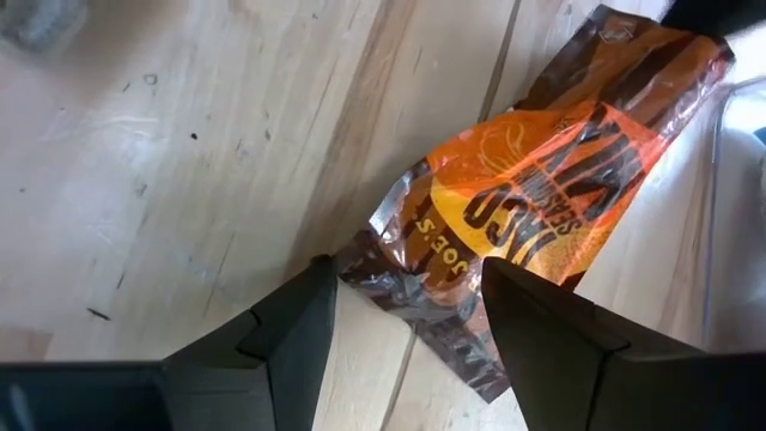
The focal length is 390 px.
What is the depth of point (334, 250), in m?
0.095
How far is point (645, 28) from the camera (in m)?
0.103
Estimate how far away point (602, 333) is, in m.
0.066
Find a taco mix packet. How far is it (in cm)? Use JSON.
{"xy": [517, 195], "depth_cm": 9.3}
